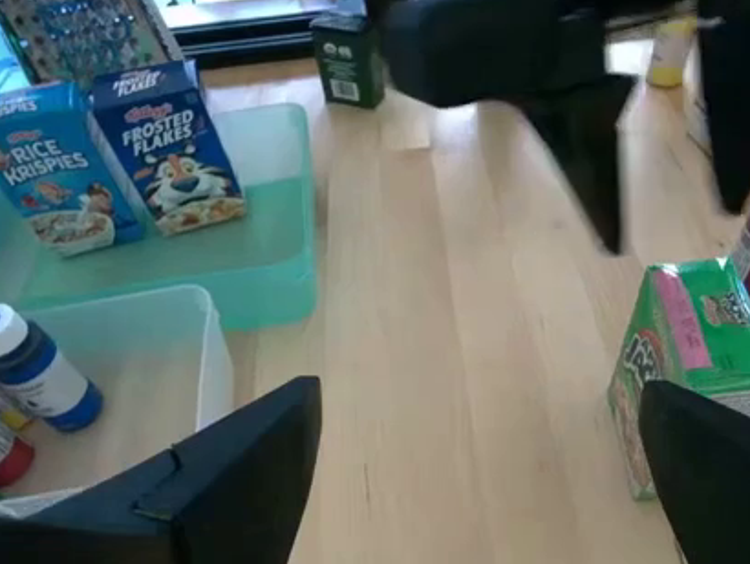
### Sorting the image centre and the box near (149, 99) by x descending, which comes first, the object or the centre?
the centre

### Of the two upright gridlines in a rule-of-thirds overlay, which one, left or right, is more distant from the box near (149, 99)?
right

### The blue-capped bottle near (19, 352) would linger in the frame longest under a pan in which direction, left or right?
left

